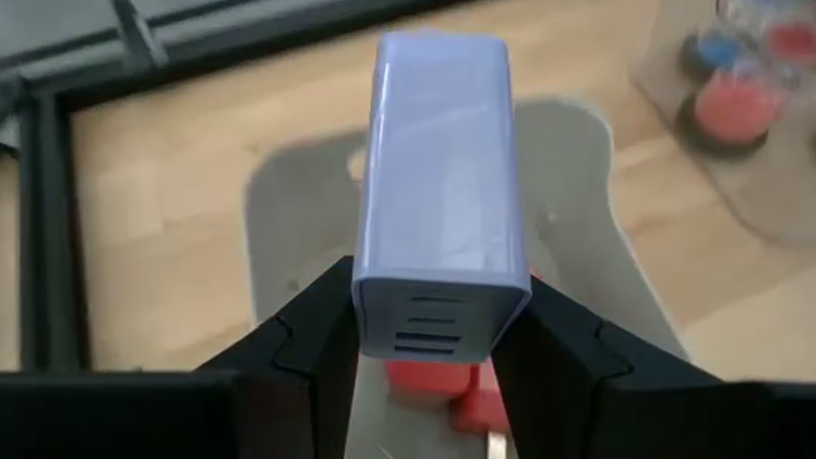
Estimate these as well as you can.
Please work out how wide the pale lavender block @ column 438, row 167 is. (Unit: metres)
0.025 metres
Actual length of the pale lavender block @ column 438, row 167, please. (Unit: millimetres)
67 millimetres
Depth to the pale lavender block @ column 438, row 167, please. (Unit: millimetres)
82 millimetres
